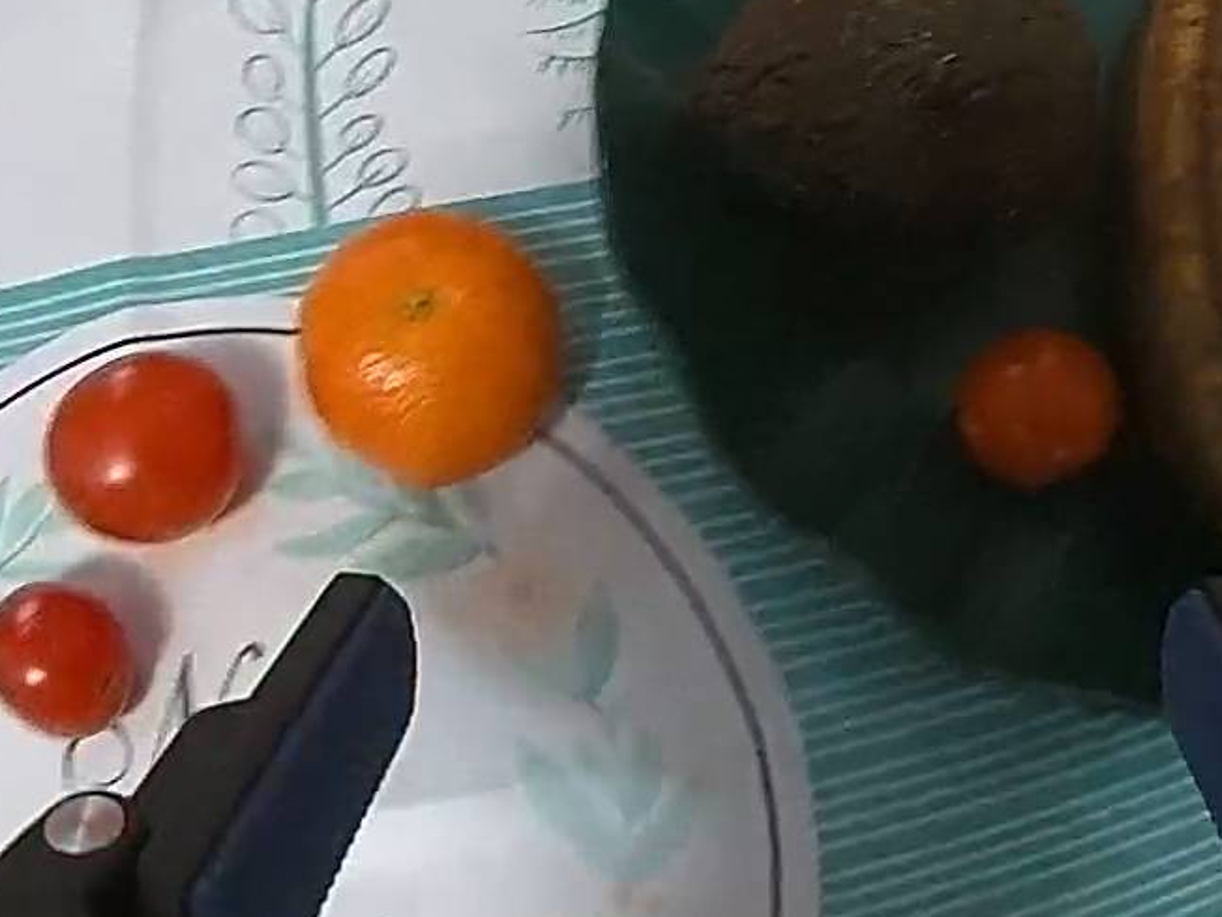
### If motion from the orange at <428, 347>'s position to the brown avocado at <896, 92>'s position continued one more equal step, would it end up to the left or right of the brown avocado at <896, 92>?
right

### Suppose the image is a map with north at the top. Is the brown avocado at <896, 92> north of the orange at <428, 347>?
yes

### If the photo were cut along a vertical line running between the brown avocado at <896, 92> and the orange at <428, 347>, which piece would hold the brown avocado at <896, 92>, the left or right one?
right

